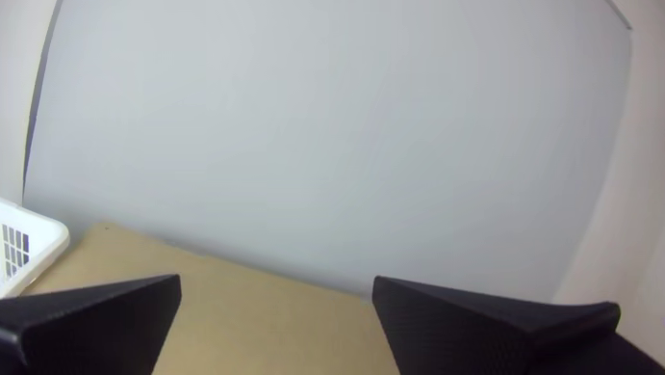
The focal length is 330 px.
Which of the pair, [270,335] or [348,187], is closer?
[270,335]

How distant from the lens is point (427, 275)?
0.90 m

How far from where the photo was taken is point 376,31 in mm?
729

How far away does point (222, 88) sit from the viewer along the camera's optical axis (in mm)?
715

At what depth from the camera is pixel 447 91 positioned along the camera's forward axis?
2.577ft

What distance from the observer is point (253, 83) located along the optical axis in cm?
72.2

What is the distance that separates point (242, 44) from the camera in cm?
69.7

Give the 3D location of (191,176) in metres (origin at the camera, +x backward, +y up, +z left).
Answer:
(-0.753, 0.028, 0.341)

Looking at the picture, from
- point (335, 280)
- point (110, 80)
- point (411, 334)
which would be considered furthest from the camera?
point (335, 280)

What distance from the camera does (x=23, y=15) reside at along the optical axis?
21.80 inches

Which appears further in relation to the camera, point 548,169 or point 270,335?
point 548,169

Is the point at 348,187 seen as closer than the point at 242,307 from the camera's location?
No

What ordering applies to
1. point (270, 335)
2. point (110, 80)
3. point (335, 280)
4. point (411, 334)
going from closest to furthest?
point (411, 334), point (270, 335), point (110, 80), point (335, 280)

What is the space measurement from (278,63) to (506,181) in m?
0.69

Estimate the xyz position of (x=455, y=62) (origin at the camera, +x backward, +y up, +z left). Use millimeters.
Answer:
(-771, 317, -325)

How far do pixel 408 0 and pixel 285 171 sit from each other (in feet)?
1.74

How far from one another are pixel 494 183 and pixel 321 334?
2.115ft

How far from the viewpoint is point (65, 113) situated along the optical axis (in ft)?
2.17

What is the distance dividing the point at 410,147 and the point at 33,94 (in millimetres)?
1054

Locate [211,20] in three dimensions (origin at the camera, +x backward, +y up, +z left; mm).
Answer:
(-671, 396, 268)

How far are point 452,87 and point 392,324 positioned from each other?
2.637 feet

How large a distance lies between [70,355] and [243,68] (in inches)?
29.57

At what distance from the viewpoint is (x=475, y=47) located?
0.77 m
